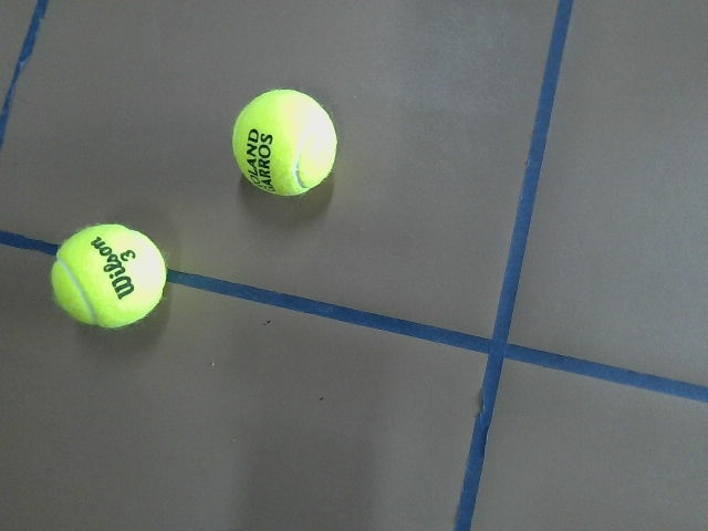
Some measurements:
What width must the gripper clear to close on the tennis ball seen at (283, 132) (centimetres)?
6.5
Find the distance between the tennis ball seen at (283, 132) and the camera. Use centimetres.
30.8
